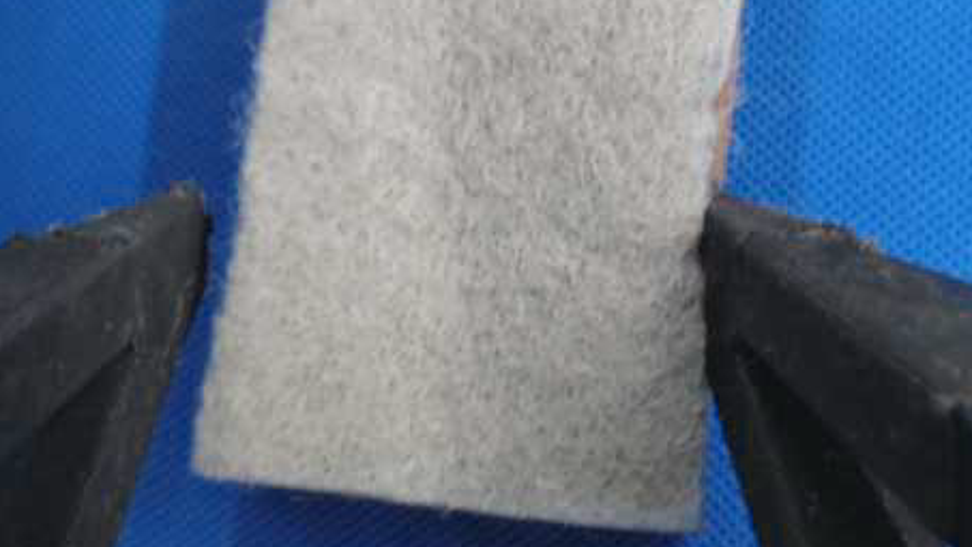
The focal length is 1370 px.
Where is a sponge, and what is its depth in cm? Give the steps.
Position in the image: (460, 329)
Edge pixels: (259, 56), (714, 98)
Apparent size = sqrt((714 - 259)^2 + (98 - 56)^2) = 457 px
True size ≈ 4.9 cm
Depth = focal length * true size / apparent size = 1370 * 4.9 / 457 = 14.7 cm
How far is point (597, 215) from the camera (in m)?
0.141
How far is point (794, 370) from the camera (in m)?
0.124
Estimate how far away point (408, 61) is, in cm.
14.3
